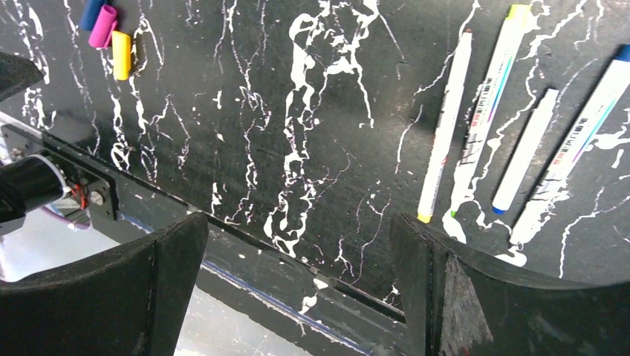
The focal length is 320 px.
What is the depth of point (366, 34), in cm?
20.6
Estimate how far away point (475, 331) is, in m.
0.073
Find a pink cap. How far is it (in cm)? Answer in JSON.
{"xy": [105, 24], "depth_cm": 27.7}
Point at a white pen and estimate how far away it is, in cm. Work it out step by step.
Location: (543, 111)
Endpoints: (496, 213), (553, 89)
Apparent size = sqrt((553 - 496)**2 + (213 - 89)**2) = 136 px
True size ~ 8.4 cm
Depth = focal length * true size / apparent size = 320 * 8.4 / 136 = 19.8 cm
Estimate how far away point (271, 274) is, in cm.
35.5
